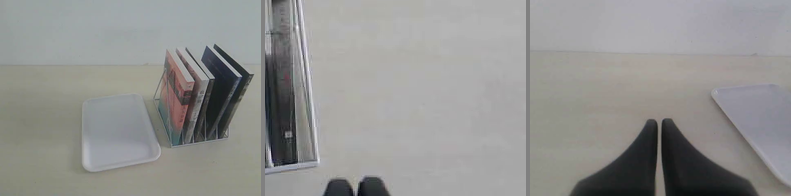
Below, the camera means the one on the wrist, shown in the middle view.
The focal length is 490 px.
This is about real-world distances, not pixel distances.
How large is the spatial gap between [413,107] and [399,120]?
0.020 metres

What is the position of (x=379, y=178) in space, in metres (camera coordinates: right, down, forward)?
(-0.011, 0.056, 0.348)

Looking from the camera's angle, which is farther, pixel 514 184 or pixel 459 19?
pixel 459 19

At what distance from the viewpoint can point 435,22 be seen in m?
0.520

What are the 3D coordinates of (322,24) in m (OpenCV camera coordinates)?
(-0.077, -0.077, 0.512)

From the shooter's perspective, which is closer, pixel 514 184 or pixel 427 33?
pixel 514 184

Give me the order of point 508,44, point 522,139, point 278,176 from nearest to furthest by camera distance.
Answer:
point 278,176 → point 522,139 → point 508,44

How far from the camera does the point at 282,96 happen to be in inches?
12.42

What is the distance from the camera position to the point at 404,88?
430 mm

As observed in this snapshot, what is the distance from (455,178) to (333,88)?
137mm

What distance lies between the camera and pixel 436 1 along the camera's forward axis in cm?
55.7

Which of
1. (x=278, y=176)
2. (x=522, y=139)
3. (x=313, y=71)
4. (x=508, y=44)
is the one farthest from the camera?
(x=508, y=44)

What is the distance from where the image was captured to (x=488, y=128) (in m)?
0.395

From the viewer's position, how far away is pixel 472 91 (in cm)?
43.0

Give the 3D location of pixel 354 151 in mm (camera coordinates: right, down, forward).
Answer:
(-31, 40, 368)

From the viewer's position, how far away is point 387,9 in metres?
0.540

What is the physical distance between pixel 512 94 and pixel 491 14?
13.7cm

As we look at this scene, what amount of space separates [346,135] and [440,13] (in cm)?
21.4

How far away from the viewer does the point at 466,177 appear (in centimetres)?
35.4

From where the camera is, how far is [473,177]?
0.354 m

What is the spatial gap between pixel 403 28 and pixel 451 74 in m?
0.090

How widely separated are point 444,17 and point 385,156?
217 mm

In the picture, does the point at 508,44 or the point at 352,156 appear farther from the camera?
the point at 508,44
